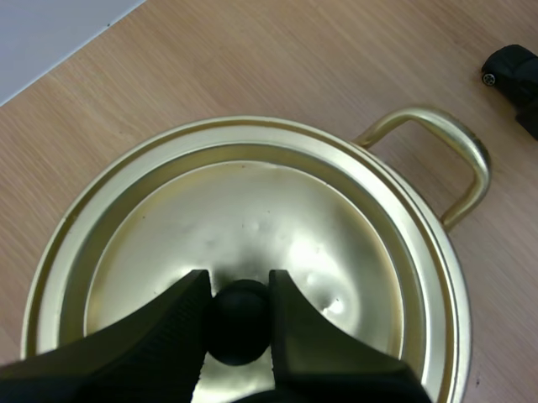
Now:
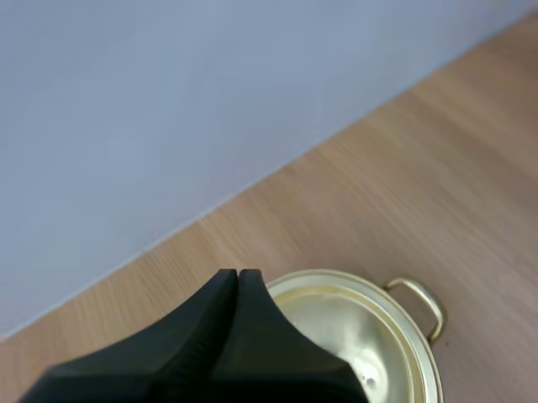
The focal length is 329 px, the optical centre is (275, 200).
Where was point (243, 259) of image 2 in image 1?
[128, 131]
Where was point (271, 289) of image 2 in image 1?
[154, 159]
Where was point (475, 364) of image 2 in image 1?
[486, 243]
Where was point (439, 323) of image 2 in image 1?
[480, 182]
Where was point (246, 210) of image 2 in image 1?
[126, 51]
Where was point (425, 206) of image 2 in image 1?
[412, 21]
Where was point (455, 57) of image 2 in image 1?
out of view
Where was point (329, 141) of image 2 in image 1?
out of view
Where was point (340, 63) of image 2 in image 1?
out of view
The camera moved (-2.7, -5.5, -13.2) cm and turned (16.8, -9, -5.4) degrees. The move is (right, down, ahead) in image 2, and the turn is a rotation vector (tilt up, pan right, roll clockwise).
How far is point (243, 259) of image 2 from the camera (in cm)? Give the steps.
In image 1: (128, 131)
Lens distortion: small
Without the rotation = (128, 131) rotated by (-16.8, 9, 5.4) degrees = (191, 219)
Disparity in x = 191 − 243 = -52 px
Pixels from centre = 191 − 275 = -84 px
Depth = (focal length × move right − pixels from centre × move ahead) ÷ disparity = (329 × (-2.7) − (-84) × (-13.2)) ÷ (-52) = (-888.3 − 1108.8) ÷ (-52) = -1997.1 ÷ (-52) = 38.4 cm
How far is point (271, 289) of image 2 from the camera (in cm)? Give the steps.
In image 1: (154, 159)
Lens distortion: small
Without the rotation = (154, 159) rotated by (-16.8, 9, 5.4) degrees = (210, 247)
Disparity in x = 210 − 271 = -61 px
Pixels from centre = 210 − 275 = -65 px
Depth = (focal length × move right − pixels from centre × move ahead) ÷ disparity = (329 × (-2.7) − (-65) × (-13.2)) ÷ (-61) = (-888.3 − 858) ÷ (-61) = -1746.3 ÷ (-61) = 28.6 cm
